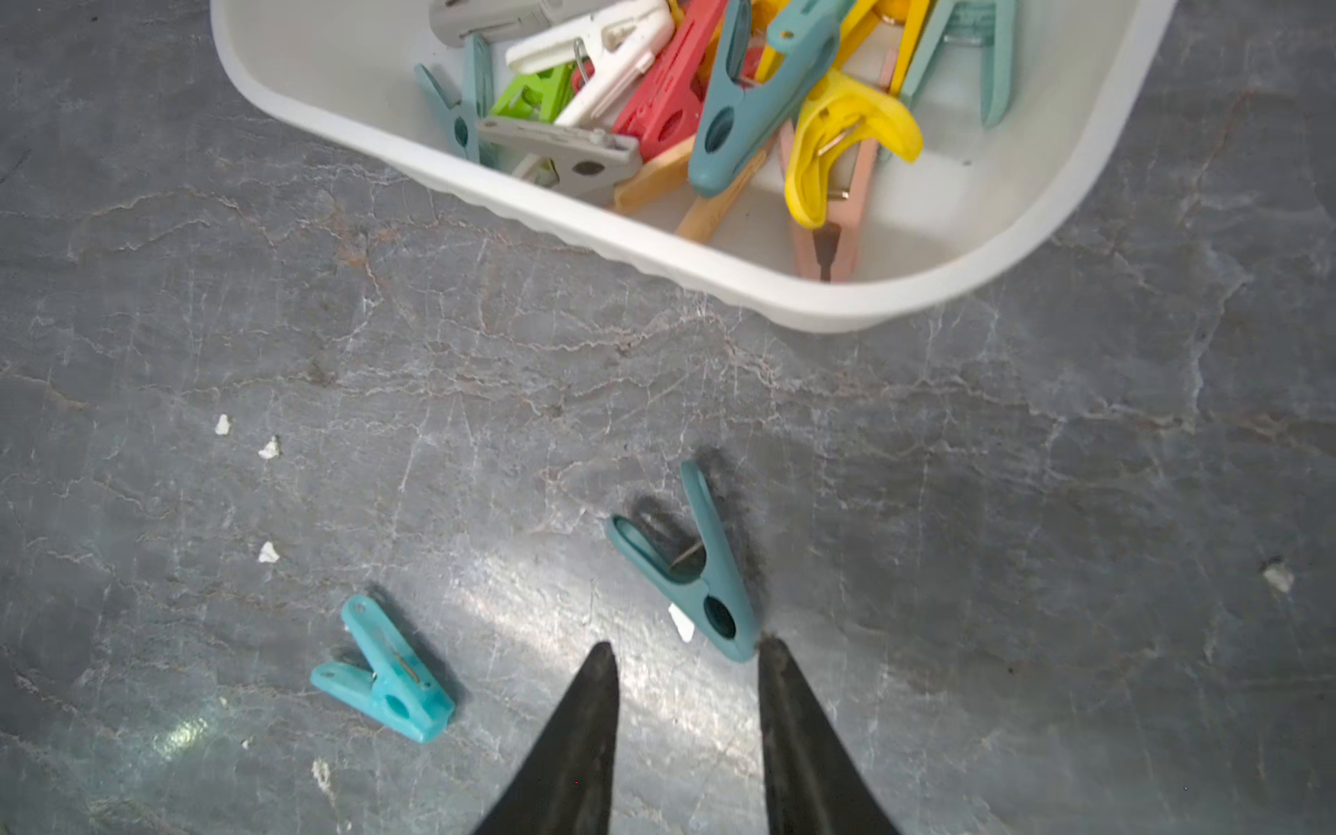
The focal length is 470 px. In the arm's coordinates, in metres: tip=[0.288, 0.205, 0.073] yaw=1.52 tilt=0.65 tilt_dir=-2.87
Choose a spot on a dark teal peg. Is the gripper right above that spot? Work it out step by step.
Dark teal peg: pixel (727, 582)
Where the gripper would land: (717, 611)
Error right in the picture ~ 0.003 m
Error up in the picture ~ 0.007 m
Picture right, in the arm's axes = (cos(yaw), sin(yaw)) = (cos(1.52), sin(1.52)) = (0.051, 0.999)
Picture up, in the arm's axes = (-sin(yaw), cos(yaw)) = (-0.999, 0.051)
Move = error right * picture right + error up * picture up = 0.003 * (0.051, 0.999) + 0.007 * (-0.999, 0.051) = (-0.007, 0.003) m
New position = tip + move = (0.288, 0.205) + (-0.007, 0.003) = (0.281, 0.208) m
Distance to move = sqrt((-0.007)**2 + 0.003**2) = 0.008 m
Lined up (within 0.02 m)? 0.008 < 0.02, so yes
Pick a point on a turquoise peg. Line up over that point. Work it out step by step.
Turquoise peg: pixel (387, 676)
Where the gripper would land: (717, 611)
Error right in the picture ~ -0.120 m
Error up in the picture ~ -0.029 m
Picture right, in the arm's axes = (cos(yaw), sin(yaw)) = (cos(1.52), sin(1.52)) = (0.051, 0.999)
Picture up, in the arm's axes = (-sin(yaw), cos(yaw)) = (-0.999, 0.051)
Move = error right * picture right + error up * picture up = -0.120 * (0.051, 0.999) + (-0.029) * (-0.999, 0.051) = (0.023, -0.121) m
New position = tip + move = (0.288, 0.205) + (0.023, -0.121) = (0.311, 0.084) m
Distance to move = sqrt(0.023**2 + (-0.121)**2) = 0.123 m
Lined up before the move (within 0.02 m)? 0.123 >= 0.02, so no
